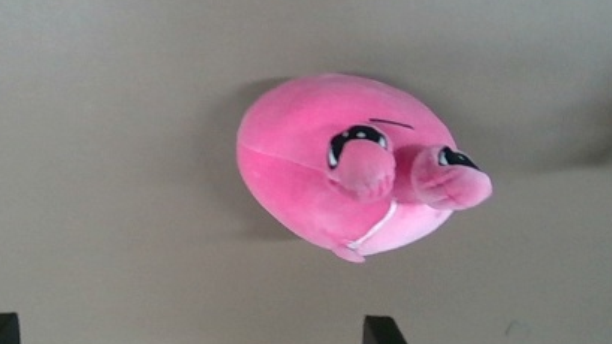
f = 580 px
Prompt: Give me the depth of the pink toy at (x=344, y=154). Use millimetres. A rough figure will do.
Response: 386 millimeters.

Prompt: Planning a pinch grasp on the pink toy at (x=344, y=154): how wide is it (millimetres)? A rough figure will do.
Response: It's about 150 millimeters across.

